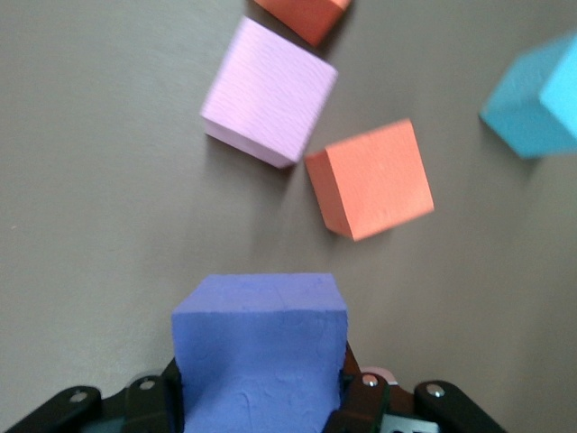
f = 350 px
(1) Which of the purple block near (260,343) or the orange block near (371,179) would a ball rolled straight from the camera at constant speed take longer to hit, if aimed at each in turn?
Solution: the orange block
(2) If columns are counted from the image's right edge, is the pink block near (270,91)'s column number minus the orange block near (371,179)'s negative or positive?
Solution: positive
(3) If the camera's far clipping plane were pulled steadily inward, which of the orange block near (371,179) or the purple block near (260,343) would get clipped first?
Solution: the orange block
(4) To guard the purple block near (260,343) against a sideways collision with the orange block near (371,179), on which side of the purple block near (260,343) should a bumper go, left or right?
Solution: right
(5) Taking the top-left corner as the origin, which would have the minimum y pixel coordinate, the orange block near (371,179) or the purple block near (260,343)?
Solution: the orange block
